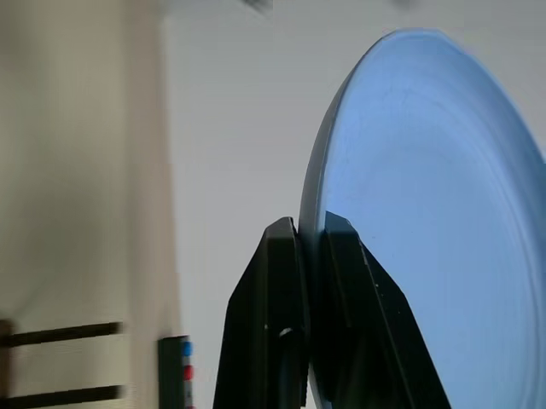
1. Find out if point column 343, row 95 is farther than 5 centimeters from the camera
[A] Yes
[B] No
[A]
2. Checking: how far is the blue plate located at column 443, row 221 from my camera right now?
[A] 7.6 centimeters
[B] 3.7 centimeters
[C] 1.8 centimeters
[D] 15.8 centimeters
[D]
3. Depth difference? point column 182, row 374 vs. point column 514, row 383.
[A] 92.4 centimeters
[B] 56.5 centimeters
[C] 34.5 centimeters
[C]
4. depth of point column 527, row 270
[A] 10.5 centimeters
[B] 19.8 centimeters
[B]
5. How far does the camera sit from point column 499, row 248?
[A] 30.0 centimeters
[B] 11.7 centimeters
[C] 18.7 centimeters
[D] 7.3 centimeters
[C]
6. does point column 393, row 169 sit further than 30 centimeters away from the lens
[A] Yes
[B] No
[B]
7. Give me the depth of point column 428, row 180.
[A] 25.1 centimeters
[B] 15.5 centimeters
[C] 9.6 centimeters
[B]
